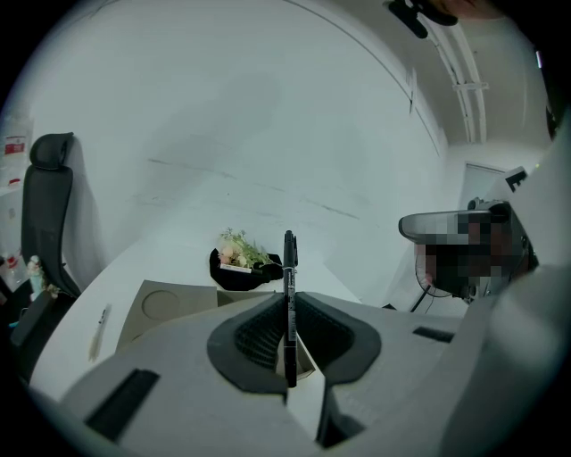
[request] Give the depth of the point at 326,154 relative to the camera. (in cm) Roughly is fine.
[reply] 55 cm
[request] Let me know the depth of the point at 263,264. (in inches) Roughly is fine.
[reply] 20 in
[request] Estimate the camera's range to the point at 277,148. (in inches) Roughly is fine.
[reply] 19 in
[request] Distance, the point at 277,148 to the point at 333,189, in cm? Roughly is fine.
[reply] 32 cm
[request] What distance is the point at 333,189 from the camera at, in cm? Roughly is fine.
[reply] 62 cm
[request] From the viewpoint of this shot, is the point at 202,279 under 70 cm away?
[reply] Yes
